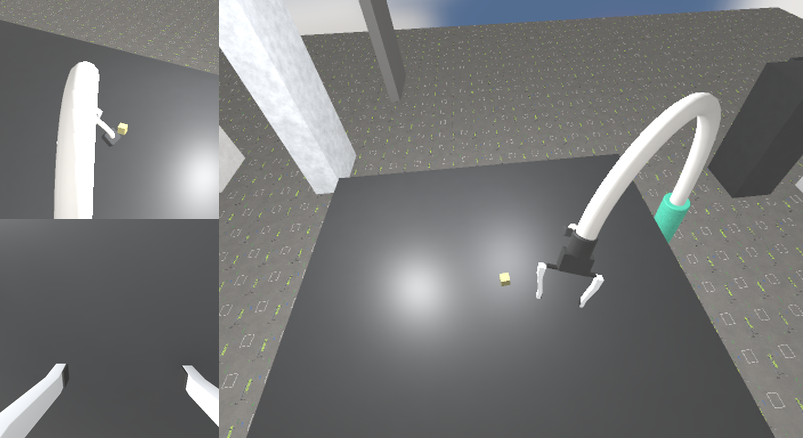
Ranking the point at (166, 394) and the point at (120, 337) by depth, the farther comes out as the point at (166, 394).
Between the point at (21, 369) and the point at (107, 375), the greater distance from the camera belongs to the point at (21, 369).
The point at (85, 423) is farther from the camera than the point at (179, 250) by twenty-three centimetres.
A straight line from the point at (85, 423) to the point at (21, 369) would be seventeen centimetres long.
The point at (179, 250) and the point at (119, 356) are twelve centimetres apart.
